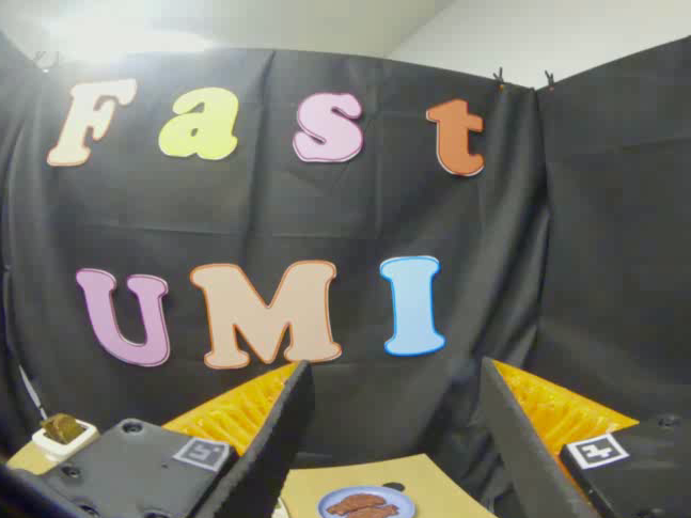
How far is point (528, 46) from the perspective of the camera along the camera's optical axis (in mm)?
859

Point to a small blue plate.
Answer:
[366, 509]

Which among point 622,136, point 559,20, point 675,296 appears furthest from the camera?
point 559,20

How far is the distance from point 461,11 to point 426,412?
5.596 feet

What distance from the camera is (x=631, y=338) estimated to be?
0.595 metres

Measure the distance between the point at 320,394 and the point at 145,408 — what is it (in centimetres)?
54.7

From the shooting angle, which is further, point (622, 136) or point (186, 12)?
point (186, 12)

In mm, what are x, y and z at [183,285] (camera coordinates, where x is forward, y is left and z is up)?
(843, 425, -86)

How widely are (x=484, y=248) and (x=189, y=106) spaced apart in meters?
0.957

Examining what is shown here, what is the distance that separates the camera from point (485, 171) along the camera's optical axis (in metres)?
0.910

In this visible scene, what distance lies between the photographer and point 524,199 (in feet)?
2.858

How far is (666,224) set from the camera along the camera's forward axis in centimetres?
51.6

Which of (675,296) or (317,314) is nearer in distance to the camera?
(675,296)

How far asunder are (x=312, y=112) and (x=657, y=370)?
3.776ft

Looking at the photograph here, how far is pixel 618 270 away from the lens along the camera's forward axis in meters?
0.644

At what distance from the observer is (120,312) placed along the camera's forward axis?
83.5 centimetres

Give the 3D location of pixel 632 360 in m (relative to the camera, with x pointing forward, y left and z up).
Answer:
(0.582, -0.645, -0.300)

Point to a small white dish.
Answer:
(64, 436)

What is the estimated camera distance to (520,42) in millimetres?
884
